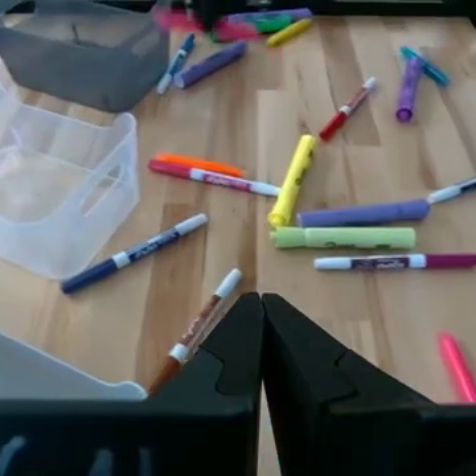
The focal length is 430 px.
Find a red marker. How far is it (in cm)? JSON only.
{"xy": [349, 107], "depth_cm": 48.7}
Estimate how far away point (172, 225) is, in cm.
39.0
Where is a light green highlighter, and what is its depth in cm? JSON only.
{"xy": [291, 237], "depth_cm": 36.4}
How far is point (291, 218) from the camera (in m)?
0.39
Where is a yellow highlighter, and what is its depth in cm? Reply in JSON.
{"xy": [302, 158], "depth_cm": 42.2}
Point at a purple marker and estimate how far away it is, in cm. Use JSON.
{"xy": [232, 53], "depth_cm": 55.7}
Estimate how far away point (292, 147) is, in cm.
45.6
